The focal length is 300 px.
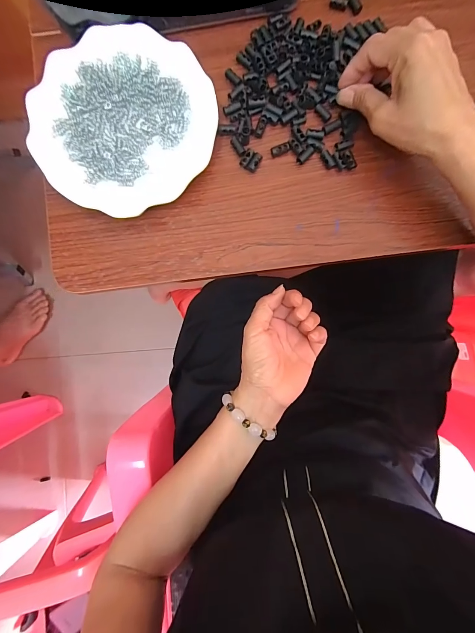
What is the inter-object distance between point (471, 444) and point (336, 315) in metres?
0.238

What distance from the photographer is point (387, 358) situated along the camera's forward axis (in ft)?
1.522

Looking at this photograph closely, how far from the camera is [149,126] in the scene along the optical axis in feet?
1.031

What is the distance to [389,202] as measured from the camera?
0.316 meters

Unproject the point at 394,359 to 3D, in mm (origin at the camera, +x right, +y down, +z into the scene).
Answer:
(240, 66, 460)

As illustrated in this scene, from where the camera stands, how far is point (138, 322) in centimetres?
91.4

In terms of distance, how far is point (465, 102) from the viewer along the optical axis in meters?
0.244

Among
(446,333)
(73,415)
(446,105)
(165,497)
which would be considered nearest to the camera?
(446,105)

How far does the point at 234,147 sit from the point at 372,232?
16.9 cm

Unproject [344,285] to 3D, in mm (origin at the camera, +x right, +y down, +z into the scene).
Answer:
(171, -50, 481)

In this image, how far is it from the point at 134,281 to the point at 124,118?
169mm

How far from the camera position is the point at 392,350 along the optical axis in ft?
1.516

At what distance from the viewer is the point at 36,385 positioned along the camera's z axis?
33.38 inches

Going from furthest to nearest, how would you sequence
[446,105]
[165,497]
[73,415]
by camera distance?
[73,415] → [165,497] → [446,105]

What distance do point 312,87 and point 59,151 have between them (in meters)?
0.268

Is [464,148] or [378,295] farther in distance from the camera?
[378,295]

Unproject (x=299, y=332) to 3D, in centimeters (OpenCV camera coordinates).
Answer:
(7.0, 1.8, 33.8)

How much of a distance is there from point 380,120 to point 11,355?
931 mm

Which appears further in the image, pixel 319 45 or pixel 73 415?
pixel 73 415

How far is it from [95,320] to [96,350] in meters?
0.086

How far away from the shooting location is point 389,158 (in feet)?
1.049

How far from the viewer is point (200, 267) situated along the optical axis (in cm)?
31.9

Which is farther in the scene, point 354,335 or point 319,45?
point 354,335
